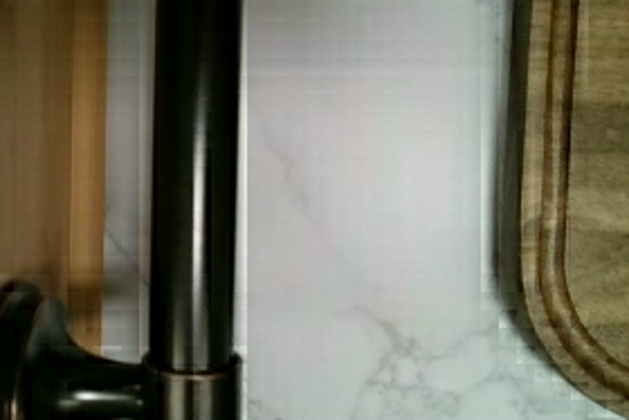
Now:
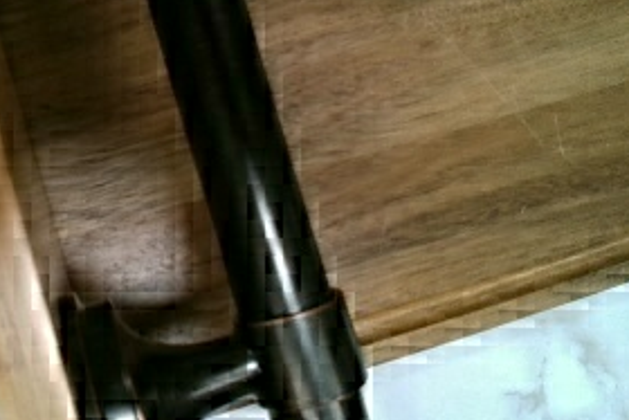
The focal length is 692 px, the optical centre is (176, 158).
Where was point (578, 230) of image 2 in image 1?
out of view
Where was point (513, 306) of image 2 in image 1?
out of view
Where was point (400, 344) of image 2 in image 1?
out of view
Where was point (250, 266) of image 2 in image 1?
moved
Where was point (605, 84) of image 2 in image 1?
out of view
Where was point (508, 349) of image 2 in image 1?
out of view
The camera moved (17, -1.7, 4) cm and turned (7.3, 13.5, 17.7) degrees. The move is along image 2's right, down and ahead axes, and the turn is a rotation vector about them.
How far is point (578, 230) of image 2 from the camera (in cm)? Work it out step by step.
In image 1: out of view, so can't triangulate
Depth by eye ~ 23.5 cm
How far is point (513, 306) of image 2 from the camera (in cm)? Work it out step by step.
In image 1: out of view, so can't triangulate
Depth by eye ~ 23.1 cm
